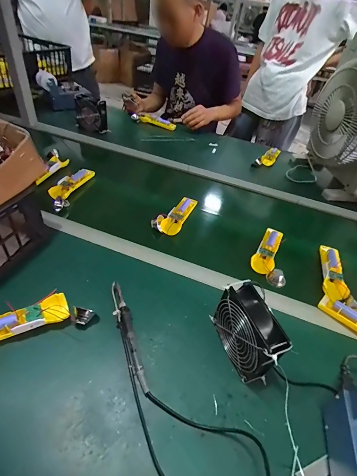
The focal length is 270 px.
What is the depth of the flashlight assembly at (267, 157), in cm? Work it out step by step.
Edge pixels: (255, 167), (278, 149)
Real size across the view ≈ 11.6 cm
Apparent size = √((278 − 255)² + (167 − 149)²) = 29 px
Depth = focal length × real size / apparent size = 270 × 11.6 / 29 = 108.0 cm
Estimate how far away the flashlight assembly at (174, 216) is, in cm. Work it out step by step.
Edge pixels: (156, 230), (197, 201)
Real size across the view ≈ 13.6 cm
Apparent size = √((197 − 156)² + (230 − 201)²) = 50 px
Depth = focal length × real size / apparent size = 270 × 13.6 / 50 = 73.4 cm
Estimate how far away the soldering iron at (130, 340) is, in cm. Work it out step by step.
Edge pixels: (111, 285), (149, 390)
Real size across the view ≈ 19.5 cm
Apparent size = √((149 − 111)² + (390 − 285)²) = 112 px
Depth = focal length × real size / apparent size = 270 × 19.5 / 112 = 47.0 cm
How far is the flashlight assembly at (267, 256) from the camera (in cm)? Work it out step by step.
Edge pixels: (270, 228), (273, 286)
Real size across the view ≈ 14.5 cm
Apparent size = √((273 − 270)² + (286 − 228)²) = 58 px
Depth = focal length × real size / apparent size = 270 × 14.5 / 58 = 67.5 cm
